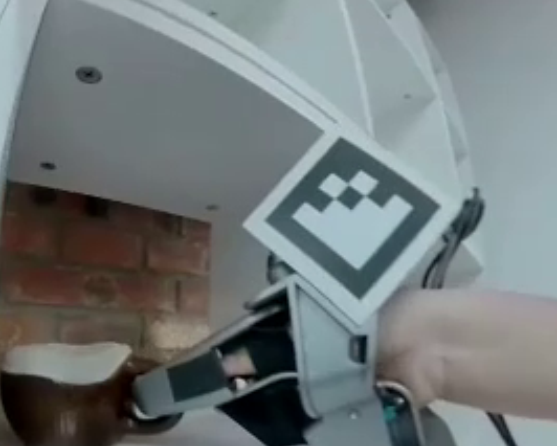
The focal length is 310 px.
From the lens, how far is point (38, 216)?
1.070 feet

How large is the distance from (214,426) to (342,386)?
186mm

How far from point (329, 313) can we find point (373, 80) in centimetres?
64.0

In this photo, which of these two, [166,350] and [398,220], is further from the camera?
[166,350]

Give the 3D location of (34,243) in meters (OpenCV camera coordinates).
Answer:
(-0.290, 0.009, 0.315)

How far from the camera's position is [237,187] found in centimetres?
32.7

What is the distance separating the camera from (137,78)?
0.569 ft

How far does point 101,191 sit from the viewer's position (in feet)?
1.01

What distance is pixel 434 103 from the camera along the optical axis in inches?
27.21

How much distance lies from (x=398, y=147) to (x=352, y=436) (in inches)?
27.23

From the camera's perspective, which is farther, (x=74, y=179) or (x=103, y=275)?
(x=103, y=275)

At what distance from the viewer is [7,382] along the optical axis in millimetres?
127

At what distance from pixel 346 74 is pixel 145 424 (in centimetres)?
36.3

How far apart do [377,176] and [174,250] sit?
0.39 m

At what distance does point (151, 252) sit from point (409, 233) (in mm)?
393

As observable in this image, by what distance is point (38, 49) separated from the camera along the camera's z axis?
134mm

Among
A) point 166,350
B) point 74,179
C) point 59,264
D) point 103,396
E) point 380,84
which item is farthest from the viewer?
point 380,84

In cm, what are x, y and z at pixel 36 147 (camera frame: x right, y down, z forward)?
(-18.5, -7.2, 21.2)

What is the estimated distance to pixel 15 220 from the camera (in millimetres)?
304

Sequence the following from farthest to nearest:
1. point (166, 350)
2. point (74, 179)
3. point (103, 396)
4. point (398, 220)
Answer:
1. point (166, 350)
2. point (74, 179)
3. point (103, 396)
4. point (398, 220)

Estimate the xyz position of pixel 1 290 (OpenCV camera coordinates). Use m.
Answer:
(-0.314, 0.058, 0.271)

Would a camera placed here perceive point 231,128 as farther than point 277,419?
Yes

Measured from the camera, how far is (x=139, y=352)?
1.245 ft
